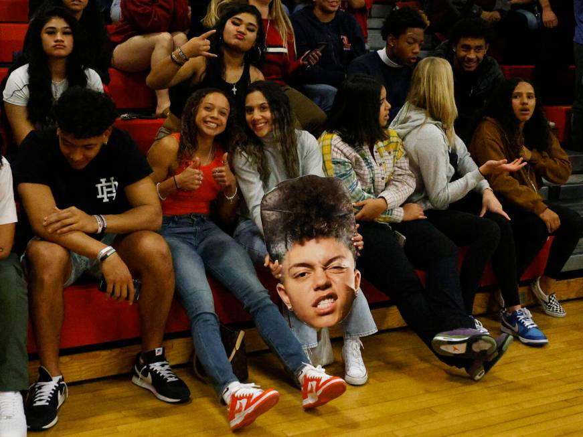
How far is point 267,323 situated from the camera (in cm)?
249

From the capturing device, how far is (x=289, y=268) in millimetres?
2113

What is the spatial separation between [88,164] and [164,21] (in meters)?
1.29

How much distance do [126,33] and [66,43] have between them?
819mm

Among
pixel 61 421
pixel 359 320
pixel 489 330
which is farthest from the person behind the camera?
pixel 489 330

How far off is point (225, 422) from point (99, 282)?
638mm

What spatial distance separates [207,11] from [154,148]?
102 cm

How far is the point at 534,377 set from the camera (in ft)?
8.75

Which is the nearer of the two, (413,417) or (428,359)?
(413,417)

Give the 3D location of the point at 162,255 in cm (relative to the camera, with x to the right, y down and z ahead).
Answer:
(-40, 12, 244)

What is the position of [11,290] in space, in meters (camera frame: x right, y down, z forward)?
(-0.78, 0.20, 2.18)

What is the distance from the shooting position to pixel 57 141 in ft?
7.83

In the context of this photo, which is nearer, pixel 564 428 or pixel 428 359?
pixel 564 428

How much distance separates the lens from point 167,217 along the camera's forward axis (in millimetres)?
2692

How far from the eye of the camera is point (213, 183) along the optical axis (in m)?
2.69

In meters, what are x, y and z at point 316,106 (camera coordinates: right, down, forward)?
(0.10, -0.47, 3.31)

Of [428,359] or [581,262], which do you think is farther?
[581,262]

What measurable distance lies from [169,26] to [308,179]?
5.84 ft

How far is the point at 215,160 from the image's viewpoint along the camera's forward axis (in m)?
2.73

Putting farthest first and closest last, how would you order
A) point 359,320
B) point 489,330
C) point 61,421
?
point 489,330 → point 359,320 → point 61,421

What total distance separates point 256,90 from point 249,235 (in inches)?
19.8

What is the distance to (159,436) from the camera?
218cm

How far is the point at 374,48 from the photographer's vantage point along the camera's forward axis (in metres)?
4.96
